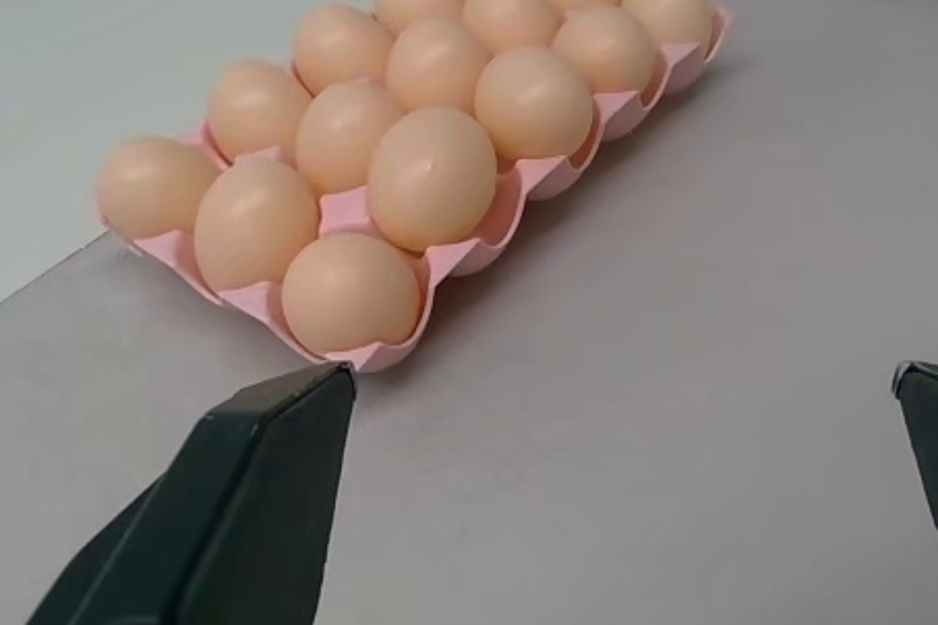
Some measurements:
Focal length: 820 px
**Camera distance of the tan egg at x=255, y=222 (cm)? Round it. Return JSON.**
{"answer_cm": 26}

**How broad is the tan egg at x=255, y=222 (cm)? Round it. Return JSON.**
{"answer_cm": 4}

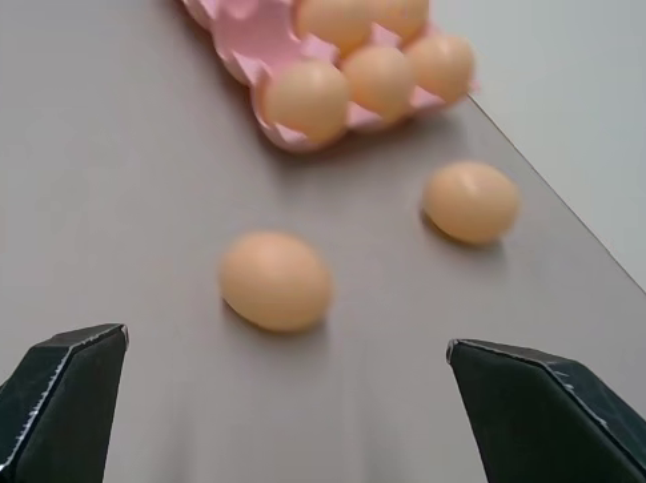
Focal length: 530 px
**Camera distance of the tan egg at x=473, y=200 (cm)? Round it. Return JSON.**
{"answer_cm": 26}

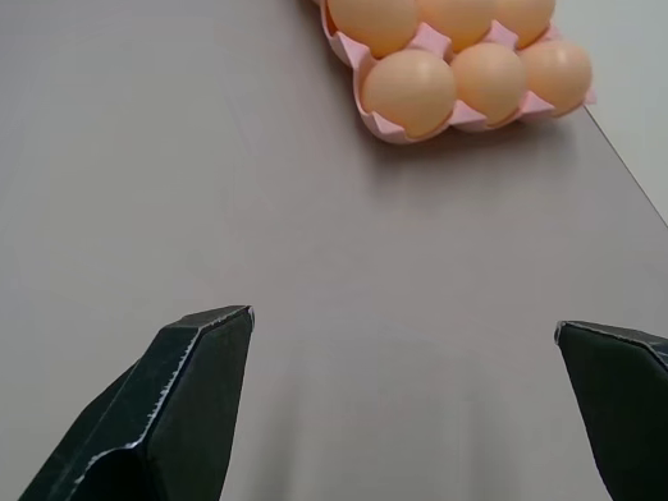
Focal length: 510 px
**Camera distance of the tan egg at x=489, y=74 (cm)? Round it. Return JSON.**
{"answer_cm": 25}

